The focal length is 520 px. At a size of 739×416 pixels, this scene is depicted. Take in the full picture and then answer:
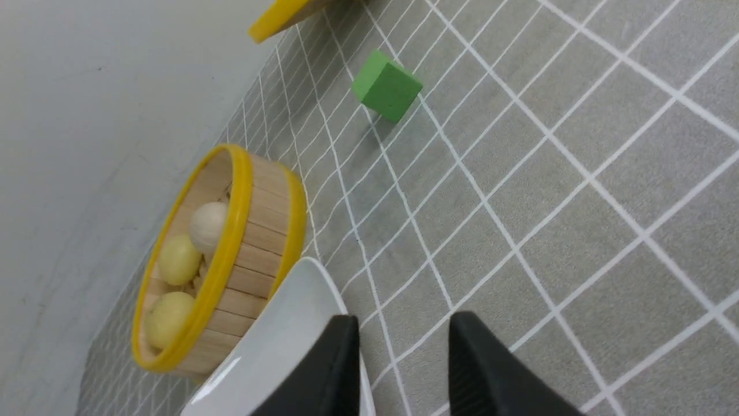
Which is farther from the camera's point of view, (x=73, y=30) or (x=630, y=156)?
(x=73, y=30)

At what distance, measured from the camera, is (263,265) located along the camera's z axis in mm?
426

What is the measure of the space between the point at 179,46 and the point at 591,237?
2.220 ft

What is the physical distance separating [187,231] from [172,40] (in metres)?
0.307

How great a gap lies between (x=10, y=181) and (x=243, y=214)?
0.601 metres

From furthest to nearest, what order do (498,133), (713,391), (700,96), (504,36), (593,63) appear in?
(504,36) > (498,133) > (593,63) > (700,96) > (713,391)

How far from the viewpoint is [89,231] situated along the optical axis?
2.934ft

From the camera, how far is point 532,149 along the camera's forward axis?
0.275 metres

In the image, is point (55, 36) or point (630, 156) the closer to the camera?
point (630, 156)

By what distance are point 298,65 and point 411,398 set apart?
18.63 inches

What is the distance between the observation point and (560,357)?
21.8cm

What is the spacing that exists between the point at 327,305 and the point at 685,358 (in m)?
0.229

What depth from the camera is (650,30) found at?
0.798 feet

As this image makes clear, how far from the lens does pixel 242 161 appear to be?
0.464m

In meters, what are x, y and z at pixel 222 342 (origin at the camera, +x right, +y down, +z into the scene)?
(-0.128, 0.102, 0.427)

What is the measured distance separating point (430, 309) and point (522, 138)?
0.348 ft

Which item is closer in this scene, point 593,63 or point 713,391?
point 713,391

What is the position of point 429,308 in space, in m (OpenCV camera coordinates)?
(0.027, 0.051, 0.293)

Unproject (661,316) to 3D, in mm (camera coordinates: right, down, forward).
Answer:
(102, 36, 192)

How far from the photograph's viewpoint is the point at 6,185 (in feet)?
2.655

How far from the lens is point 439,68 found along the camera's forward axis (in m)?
0.377

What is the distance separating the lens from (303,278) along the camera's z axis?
381 mm

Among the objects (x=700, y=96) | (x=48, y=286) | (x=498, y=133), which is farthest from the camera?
(x=48, y=286)
